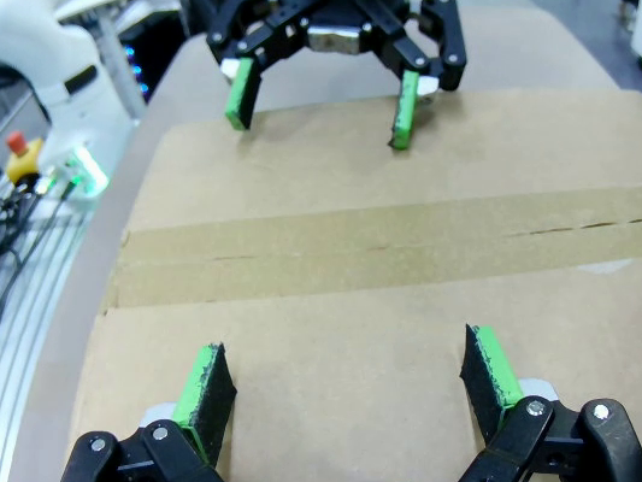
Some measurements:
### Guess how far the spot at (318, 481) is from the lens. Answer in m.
That's 0.125 m.

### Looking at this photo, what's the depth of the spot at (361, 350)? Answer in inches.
6.1 in from the camera.

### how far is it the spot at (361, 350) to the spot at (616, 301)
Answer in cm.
Around 10.4 cm, point to point.

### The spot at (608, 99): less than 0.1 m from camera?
no

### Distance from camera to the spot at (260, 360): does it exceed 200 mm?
no

